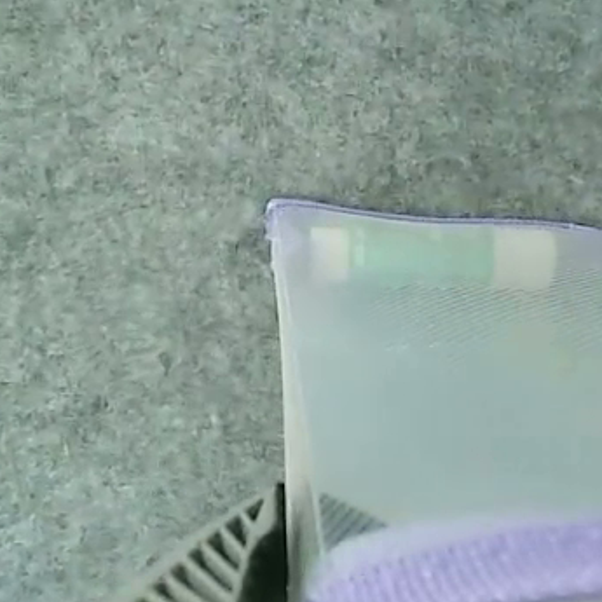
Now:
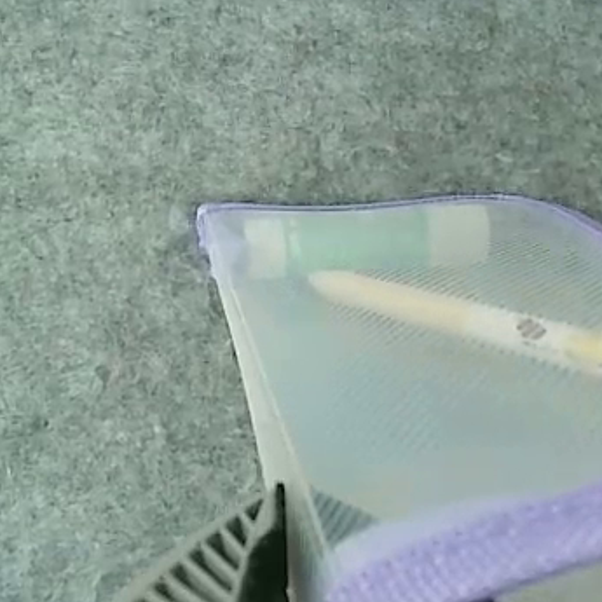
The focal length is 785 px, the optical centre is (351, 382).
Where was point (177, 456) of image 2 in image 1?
[231, 447]
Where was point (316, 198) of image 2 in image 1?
[387, 204]
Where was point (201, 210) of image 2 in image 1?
[271, 204]
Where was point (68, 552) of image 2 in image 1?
[118, 532]
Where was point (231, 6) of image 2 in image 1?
[319, 7]
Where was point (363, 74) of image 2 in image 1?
[443, 85]
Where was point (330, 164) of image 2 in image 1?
[404, 172]
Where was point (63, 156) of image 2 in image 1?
[144, 143]
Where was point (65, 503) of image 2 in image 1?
[118, 484]
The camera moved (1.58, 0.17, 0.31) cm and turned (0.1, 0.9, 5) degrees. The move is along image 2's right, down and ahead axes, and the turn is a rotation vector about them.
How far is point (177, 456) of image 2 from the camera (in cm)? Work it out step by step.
Same point in image 1: (231, 447)
Lens distortion: small
With the camera's turn undone = (231, 447) rotated by (-0.1, -0.9, -5) degrees = (225, 459)
Disparity in x = 225 − 177 = 48 px
Pixels from centre = 225 − 351 = -126 px
Depth = (focal length × move right − pixels from centre × move ahead) / disparity = (785 × 1.58 − (-126) × 0.31) / 48 = (1240.3 − (-39.06)) / 48 = 1279.36 / 48 = 26.7 cm
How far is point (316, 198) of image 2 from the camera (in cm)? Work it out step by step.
Same point in image 1: (387, 204)
Lens distortion: small
With the camera's turn undone = (387, 204) rotated by (-0.1, -0.9, -5) degrees = (359, 204)
Disparity in x = 359 − 316 = 43 px
Pixels from centre = 359 − 351 = 8 px
Depth = (focal length × move right − pixels from centre × move ahead) / disparity = (785 × 1.58 − 8 × 0.31) / 43 = (1240.3 − 2.48) / 43 = 1237.82 / 43 = 28.8 cm
